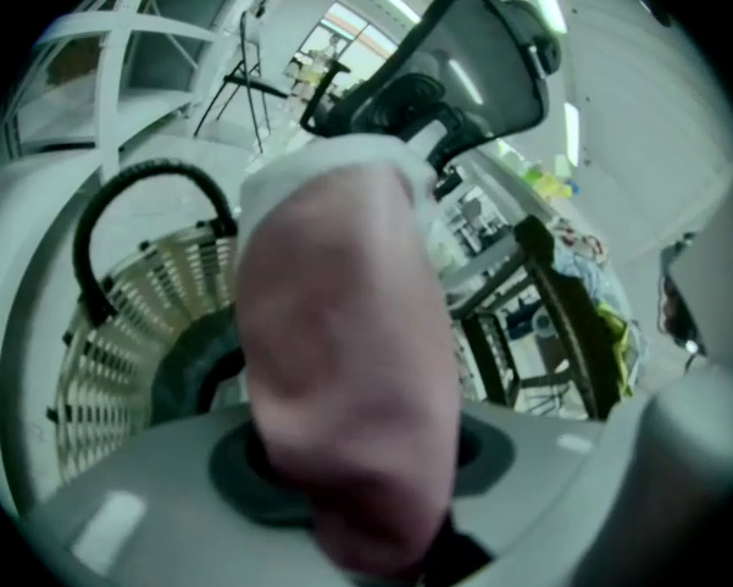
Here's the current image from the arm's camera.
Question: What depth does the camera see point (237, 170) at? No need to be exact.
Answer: 0.71 m

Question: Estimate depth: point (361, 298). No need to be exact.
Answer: 0.06 m

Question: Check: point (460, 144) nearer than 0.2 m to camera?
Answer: no

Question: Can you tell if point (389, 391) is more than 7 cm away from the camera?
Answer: no

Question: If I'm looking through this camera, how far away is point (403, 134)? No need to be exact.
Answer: 0.41 m

